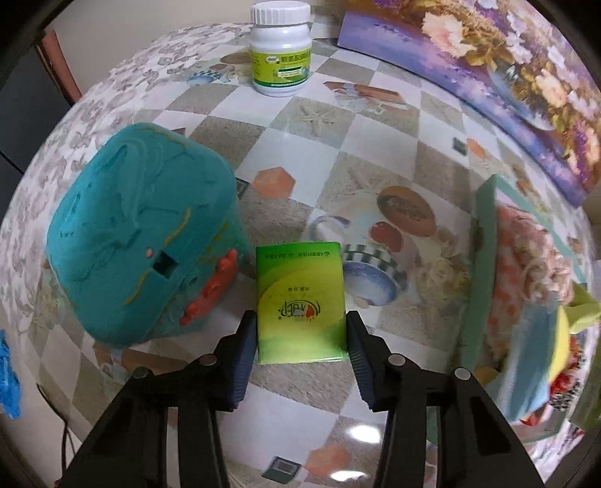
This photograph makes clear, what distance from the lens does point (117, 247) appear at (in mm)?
55

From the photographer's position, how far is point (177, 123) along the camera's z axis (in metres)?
0.179

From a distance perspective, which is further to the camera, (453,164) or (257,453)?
(453,164)

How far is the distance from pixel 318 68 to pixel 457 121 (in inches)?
7.43

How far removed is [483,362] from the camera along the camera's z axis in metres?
0.125

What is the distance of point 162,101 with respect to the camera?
19.1cm

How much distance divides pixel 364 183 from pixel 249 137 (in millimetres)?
103

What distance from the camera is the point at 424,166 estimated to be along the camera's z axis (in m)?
0.176

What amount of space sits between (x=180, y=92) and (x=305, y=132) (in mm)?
174

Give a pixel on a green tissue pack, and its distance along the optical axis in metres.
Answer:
[301,300], 0.114 metres

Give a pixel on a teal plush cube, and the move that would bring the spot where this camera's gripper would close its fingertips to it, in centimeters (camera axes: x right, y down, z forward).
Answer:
(143, 240), offset (-4.6, -4.0, -7.4)

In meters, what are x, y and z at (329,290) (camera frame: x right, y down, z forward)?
(0.015, 0.016, 0.115)

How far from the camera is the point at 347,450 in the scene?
112 millimetres

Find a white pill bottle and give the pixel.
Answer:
(281, 49)

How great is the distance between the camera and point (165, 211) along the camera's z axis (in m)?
0.060

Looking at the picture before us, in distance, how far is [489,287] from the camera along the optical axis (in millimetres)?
116

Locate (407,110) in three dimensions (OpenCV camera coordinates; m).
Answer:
(0.121, -0.165, 0.199)

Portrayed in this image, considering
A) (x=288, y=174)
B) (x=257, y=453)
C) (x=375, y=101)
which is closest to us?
(x=257, y=453)

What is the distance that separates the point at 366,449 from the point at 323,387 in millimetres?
62

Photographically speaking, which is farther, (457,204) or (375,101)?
(375,101)
